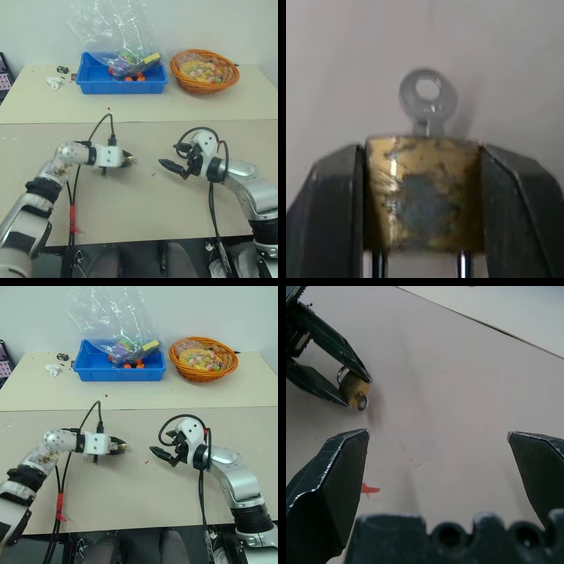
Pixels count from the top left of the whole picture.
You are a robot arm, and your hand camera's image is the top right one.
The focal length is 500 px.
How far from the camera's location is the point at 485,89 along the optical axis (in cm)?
10.8

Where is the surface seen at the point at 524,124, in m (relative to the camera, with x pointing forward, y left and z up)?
(0.100, -0.019, 0.003)

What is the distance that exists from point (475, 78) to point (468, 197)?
0.028 m

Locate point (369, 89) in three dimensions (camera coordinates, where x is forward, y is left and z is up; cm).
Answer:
(12.6, 1.4, 1.3)

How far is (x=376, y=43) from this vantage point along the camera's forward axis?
13.3cm

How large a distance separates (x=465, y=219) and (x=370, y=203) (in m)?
0.019

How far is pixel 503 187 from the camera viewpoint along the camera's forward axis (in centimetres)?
9.0

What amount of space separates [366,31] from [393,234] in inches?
2.61

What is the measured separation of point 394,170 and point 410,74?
1.18 inches

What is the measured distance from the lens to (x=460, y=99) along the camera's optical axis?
11.0 centimetres

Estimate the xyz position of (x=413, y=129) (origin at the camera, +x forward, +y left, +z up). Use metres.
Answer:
(0.114, 0.003, 0.002)

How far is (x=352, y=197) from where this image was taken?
78 mm

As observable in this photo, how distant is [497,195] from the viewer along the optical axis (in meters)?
0.092

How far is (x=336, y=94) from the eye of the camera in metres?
0.133

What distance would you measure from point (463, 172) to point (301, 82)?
2.57 inches

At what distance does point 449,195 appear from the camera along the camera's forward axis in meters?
0.097

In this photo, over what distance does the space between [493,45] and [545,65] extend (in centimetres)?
1.4

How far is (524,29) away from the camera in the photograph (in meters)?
0.114
